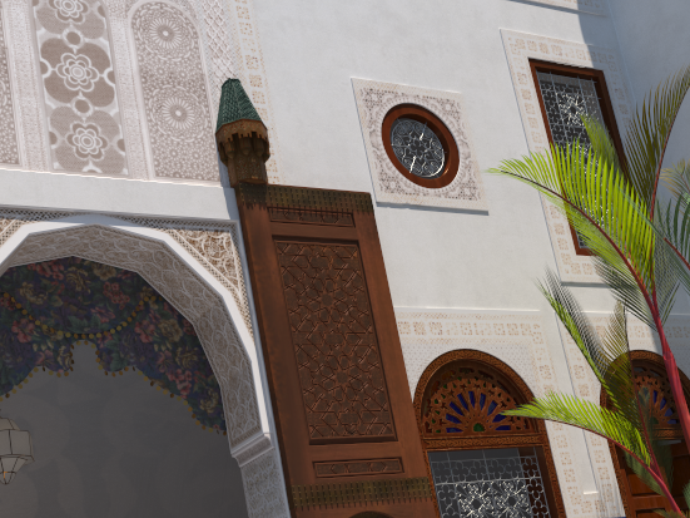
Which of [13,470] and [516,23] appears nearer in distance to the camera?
[13,470]

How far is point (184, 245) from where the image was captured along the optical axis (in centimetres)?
388

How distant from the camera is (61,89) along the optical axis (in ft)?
12.7

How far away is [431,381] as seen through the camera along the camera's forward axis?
167 inches

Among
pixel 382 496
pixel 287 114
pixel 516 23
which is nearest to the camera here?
pixel 382 496

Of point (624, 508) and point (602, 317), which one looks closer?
point (624, 508)

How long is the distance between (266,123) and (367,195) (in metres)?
0.47

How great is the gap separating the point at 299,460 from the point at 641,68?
289 cm

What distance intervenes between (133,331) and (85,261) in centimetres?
30

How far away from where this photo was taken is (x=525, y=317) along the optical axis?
461 centimetres

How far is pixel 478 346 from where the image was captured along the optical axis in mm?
4407

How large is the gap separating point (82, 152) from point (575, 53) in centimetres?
264

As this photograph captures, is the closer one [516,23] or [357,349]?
[357,349]

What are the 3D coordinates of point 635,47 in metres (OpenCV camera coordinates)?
(1.38, -0.98, 5.61)

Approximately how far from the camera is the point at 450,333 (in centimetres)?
436

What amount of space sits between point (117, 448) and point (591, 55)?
10.3 ft

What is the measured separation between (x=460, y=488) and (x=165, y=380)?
353 cm

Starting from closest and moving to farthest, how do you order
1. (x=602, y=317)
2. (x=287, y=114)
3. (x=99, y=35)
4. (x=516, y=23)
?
(x=99, y=35) → (x=287, y=114) → (x=602, y=317) → (x=516, y=23)

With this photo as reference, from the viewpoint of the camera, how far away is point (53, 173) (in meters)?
3.71

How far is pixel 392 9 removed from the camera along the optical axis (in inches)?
195

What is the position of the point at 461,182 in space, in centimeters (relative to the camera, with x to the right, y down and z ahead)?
(48, -31, 473)

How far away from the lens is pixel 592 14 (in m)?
5.67

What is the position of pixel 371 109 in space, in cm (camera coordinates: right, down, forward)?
(10, -59, 463)
